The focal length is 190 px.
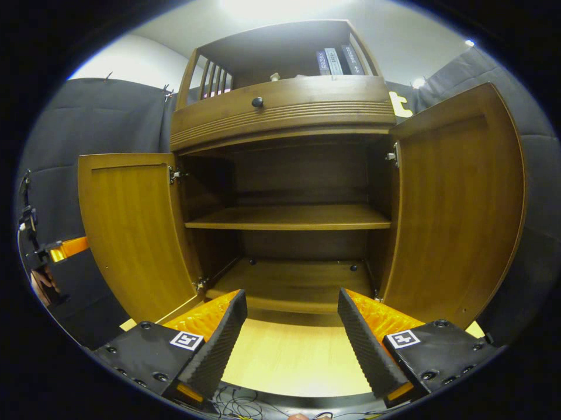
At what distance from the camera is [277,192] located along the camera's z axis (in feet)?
2.453

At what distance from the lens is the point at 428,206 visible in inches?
8.55

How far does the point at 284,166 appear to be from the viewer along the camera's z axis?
2.350 feet

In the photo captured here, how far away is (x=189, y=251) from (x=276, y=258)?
42.6 centimetres

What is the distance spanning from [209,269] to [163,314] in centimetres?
26.4

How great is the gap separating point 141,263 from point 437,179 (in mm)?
595

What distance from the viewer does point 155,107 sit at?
867 mm

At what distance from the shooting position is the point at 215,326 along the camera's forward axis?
0.283 ft

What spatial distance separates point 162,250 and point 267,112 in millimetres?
454

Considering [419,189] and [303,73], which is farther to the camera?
[303,73]

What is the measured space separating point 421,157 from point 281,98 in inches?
11.91

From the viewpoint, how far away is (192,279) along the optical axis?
50.3 centimetres

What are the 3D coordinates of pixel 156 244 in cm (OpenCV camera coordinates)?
(-31.7, 9.5, 39.3)

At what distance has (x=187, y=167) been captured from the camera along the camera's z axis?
0.506 meters

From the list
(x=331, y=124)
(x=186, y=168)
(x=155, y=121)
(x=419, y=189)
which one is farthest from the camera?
(x=155, y=121)

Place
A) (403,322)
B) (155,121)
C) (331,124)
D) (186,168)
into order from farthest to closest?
(155,121)
(186,168)
(331,124)
(403,322)

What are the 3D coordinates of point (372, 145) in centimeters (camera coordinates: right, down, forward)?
(27.2, -22.2, 48.2)

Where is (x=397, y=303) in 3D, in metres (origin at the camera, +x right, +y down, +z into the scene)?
(0.246, 0.228, 0.295)

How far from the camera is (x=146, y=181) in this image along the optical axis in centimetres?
36.5

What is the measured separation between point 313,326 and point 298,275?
0.769 ft

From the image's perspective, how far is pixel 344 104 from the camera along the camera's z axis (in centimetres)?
31.0

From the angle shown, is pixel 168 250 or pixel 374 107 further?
pixel 168 250

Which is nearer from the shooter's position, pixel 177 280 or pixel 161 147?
pixel 177 280
